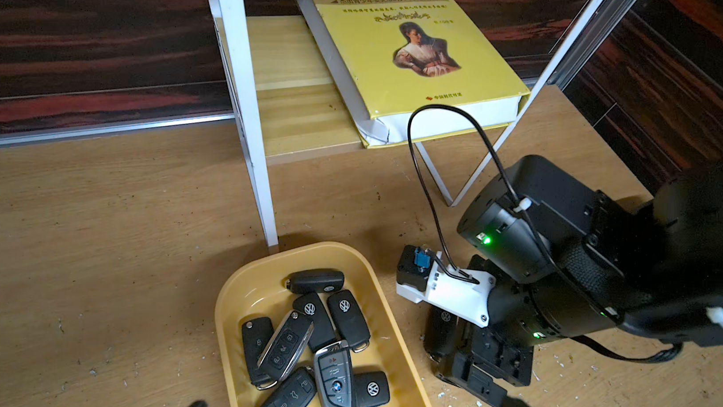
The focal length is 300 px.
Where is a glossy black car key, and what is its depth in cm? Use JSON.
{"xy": [306, 303], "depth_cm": 34.8}
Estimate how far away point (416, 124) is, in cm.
25.5
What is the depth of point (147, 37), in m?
0.380
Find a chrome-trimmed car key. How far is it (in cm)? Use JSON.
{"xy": [283, 351], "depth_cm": 30.9}
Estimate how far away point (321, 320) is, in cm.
34.3
